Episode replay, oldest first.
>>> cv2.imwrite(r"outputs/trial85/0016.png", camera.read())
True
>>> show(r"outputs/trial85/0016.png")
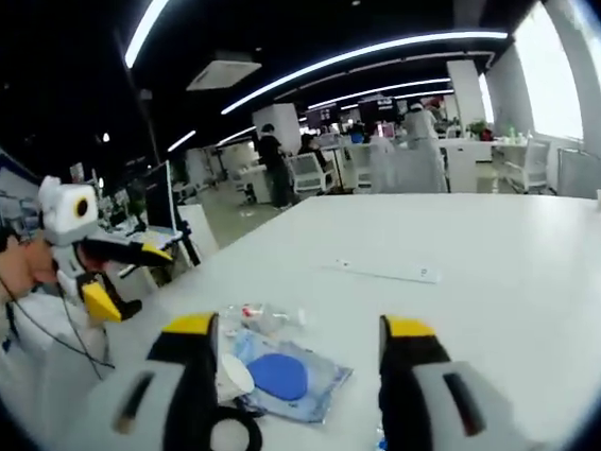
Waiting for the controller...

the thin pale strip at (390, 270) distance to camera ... 487 mm
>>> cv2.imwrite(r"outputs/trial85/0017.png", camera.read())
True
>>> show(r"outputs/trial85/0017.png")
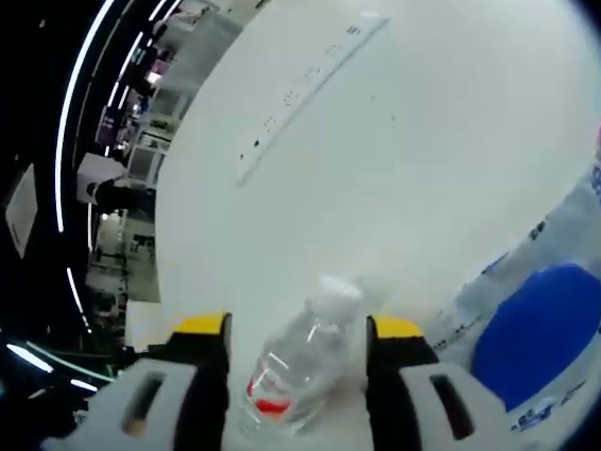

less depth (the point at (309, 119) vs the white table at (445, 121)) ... The white table at (445, 121)
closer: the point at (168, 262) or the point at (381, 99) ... The point at (381, 99)
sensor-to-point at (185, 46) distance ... 667 mm
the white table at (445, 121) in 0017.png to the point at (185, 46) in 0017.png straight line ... 1124 mm
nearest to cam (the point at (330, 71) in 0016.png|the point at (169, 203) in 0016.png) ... The point at (169, 203) in 0016.png
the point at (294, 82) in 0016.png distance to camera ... 4701 mm
